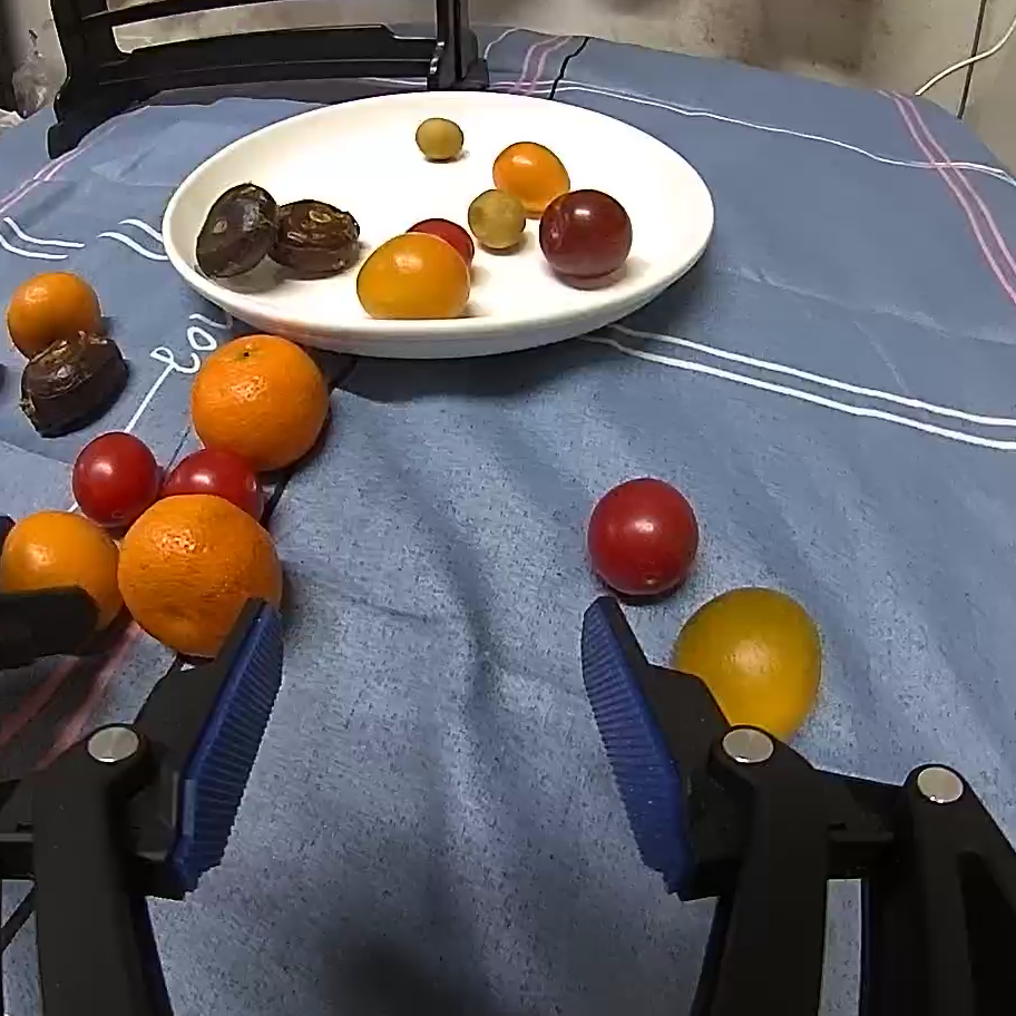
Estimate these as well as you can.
For a 5.8 cm opening, is the red tomato at <640, 537> narrow enough?
Yes.
Which is farther out, the yellow-orange fruit at <748, 662> or the white plate at <340, 158>?
Between the white plate at <340, 158> and the yellow-orange fruit at <748, 662>, the one that lies farther from the camera is the white plate.
Give the 3D distance separating the red tomato at <640, 537> and the yellow-orange fruit at <748, 662>. In centimeters, please.
A string stretched from the red tomato at <640, 537> to the yellow-orange fruit at <748, 662> would measure 5 cm.
If you measured straight from the bigger orange at <197, 572> to the white plate at <340, 158> with a ruler, what would you get? In centimeters, please.
The segment joining the bigger orange at <197, 572> and the white plate at <340, 158> has a length of 30 cm.
